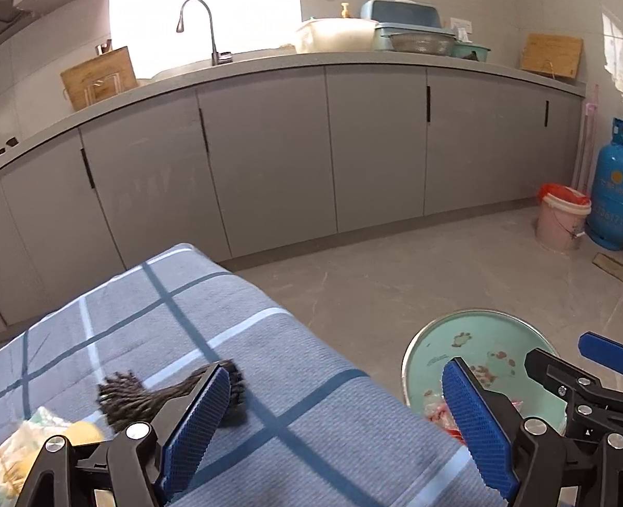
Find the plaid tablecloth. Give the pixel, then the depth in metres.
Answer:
(315, 484), 0.156 metres

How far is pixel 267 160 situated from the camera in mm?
1065

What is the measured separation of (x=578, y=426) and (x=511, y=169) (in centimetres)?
164.0

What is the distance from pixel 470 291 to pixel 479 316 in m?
0.717

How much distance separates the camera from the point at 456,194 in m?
1.343

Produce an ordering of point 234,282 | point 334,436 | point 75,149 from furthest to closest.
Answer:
point 75,149, point 234,282, point 334,436

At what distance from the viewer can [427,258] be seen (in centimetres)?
120.6

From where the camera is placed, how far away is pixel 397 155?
1176 millimetres

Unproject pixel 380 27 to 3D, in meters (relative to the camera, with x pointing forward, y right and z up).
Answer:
(1.094, 0.271, 0.969)

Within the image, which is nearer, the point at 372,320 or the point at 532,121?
the point at 372,320

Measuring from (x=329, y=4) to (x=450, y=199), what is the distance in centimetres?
116.5

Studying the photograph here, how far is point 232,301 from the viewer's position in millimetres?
317

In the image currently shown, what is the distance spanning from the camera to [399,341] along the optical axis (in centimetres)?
87.3

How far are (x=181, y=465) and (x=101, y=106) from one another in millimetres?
1111

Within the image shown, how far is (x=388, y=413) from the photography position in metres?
0.193

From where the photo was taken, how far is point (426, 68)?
1019 mm

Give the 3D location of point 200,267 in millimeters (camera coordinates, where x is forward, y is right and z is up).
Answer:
(389, -140, -16)

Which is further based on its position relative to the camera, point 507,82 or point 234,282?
point 507,82
